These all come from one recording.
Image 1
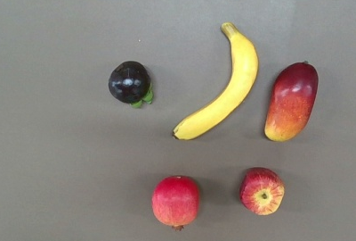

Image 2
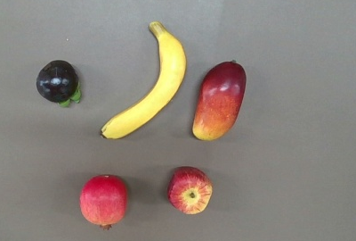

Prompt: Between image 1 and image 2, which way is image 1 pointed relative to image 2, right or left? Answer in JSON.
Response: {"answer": "left"}

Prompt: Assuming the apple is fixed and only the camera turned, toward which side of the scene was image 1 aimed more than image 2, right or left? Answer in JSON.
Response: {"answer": "left"}

